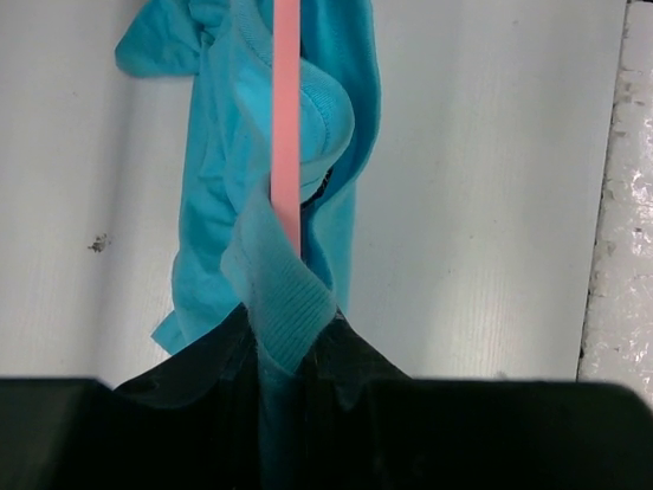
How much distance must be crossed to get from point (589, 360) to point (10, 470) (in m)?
0.463

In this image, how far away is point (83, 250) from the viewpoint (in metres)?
0.416

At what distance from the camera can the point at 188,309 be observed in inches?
15.05

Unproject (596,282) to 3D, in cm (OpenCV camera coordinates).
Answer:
(23.6, 3.3, 41.0)

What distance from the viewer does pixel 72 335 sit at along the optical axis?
1.362 ft

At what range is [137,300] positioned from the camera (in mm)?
415

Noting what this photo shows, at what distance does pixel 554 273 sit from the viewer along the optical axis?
410 millimetres

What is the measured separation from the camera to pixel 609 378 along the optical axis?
40.9 centimetres

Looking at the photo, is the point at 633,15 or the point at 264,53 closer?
the point at 264,53

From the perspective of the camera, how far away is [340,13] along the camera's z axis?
165 millimetres

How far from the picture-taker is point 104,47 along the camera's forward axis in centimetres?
41.7

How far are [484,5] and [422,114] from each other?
111 millimetres

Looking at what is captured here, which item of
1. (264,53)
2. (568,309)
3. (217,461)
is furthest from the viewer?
(568,309)

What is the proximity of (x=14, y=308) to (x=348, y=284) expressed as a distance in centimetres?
31.1

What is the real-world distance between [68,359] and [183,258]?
153 millimetres

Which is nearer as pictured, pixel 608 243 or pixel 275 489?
pixel 275 489

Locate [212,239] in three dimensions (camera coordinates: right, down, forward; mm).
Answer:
(-97, -4, 389)

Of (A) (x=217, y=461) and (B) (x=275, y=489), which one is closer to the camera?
(A) (x=217, y=461)

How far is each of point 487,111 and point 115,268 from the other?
363 mm

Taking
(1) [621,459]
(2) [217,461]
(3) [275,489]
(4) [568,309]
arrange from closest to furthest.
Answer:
1. (1) [621,459]
2. (2) [217,461]
3. (3) [275,489]
4. (4) [568,309]

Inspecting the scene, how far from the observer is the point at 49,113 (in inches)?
16.41

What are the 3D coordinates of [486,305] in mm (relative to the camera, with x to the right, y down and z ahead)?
(141, 54, 411)

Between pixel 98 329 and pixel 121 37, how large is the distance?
0.887ft
